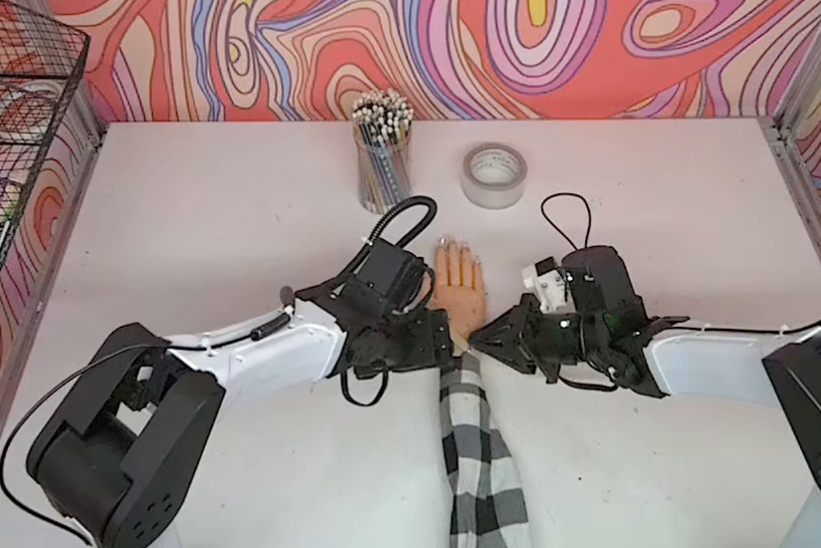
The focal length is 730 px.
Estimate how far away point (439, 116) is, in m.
1.258
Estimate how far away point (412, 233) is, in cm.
83.7
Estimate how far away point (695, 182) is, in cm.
116.0
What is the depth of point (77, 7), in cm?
109.0
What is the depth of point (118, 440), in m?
0.493
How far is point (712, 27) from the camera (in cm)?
114.2
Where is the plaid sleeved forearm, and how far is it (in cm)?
(491, 535), 78.4 cm
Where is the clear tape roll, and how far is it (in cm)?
(492, 174), 115.1 cm
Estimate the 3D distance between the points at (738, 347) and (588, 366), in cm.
19.4
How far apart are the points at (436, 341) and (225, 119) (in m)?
0.617
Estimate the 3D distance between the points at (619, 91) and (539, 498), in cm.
68.2
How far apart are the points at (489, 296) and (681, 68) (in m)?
0.514
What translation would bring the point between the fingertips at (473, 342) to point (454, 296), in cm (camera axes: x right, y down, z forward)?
-1.9, -4.7, 7.5
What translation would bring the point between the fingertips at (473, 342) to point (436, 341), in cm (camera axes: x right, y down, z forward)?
-4.9, -1.6, -7.6
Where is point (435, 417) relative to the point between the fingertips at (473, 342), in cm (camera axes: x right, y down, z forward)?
-4.9, 8.7, -2.8
